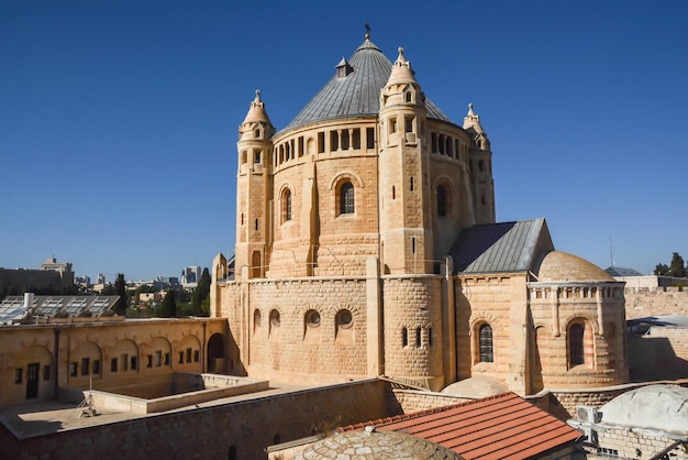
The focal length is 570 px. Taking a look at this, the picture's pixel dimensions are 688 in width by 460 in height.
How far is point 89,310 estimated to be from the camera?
33.5 m

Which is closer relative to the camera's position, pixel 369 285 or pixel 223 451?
pixel 223 451

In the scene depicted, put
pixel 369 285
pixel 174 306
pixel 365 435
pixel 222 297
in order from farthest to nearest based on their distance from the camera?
pixel 174 306 → pixel 222 297 → pixel 369 285 → pixel 365 435

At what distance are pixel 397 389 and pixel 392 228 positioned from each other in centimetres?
851

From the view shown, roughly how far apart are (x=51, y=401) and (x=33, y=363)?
2.09 metres

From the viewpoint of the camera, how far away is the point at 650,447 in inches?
867

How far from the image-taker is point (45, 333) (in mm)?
29297

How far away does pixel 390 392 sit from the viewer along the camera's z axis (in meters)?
29.8

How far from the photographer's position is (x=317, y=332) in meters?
33.0

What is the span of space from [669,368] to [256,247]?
2768 cm

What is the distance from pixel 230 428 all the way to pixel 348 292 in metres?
11.1

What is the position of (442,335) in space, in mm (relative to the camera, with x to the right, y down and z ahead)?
(5267, 5620, 30719)

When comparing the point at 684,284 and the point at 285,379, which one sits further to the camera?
the point at 684,284

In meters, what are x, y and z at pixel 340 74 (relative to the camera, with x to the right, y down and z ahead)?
(-0.27, -10.88, 40.12)

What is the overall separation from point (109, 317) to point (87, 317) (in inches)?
50.1

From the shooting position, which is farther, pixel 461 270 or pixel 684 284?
pixel 684 284

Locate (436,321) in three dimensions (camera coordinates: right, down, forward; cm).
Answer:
(494, 488, 3050)

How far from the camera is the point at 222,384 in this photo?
3231 centimetres

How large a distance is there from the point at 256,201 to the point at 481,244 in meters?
15.8

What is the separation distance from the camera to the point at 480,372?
30.2m

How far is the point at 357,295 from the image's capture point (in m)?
31.9

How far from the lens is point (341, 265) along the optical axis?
34.3 m

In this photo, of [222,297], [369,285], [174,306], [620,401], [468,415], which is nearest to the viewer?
[468,415]
